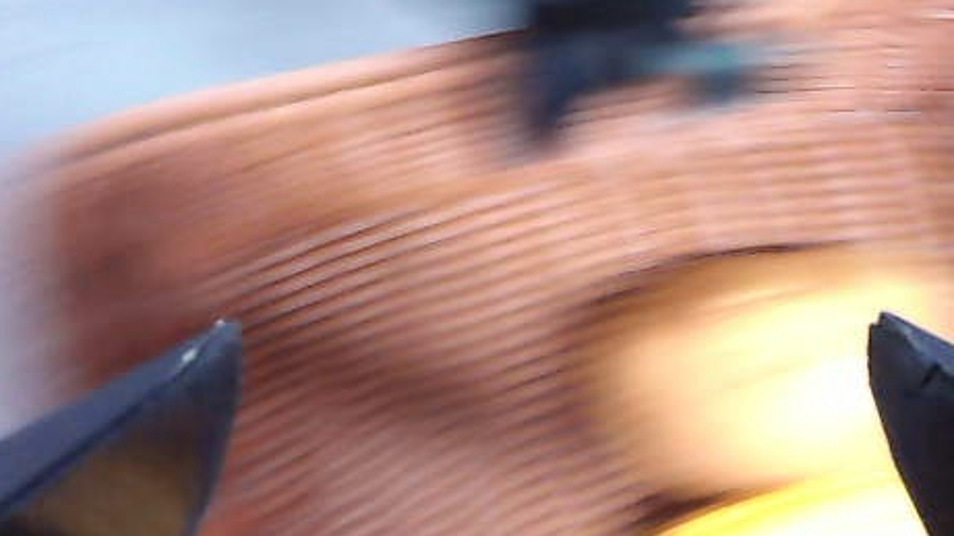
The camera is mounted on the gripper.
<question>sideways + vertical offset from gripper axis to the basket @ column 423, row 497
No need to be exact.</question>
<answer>In the wrist camera view, aligning the jaws with the basket takes a move of 4 centimetres to the left and 11 centimetres down.</answer>
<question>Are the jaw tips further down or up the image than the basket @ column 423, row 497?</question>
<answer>The jaw tips are further up in the image.</answer>
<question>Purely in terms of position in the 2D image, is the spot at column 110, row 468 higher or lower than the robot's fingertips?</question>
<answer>The spot at column 110, row 468 is lower in the 2D image.</answer>
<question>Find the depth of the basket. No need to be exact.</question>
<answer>The image puts the basket at a depth of 27 centimetres.</answer>
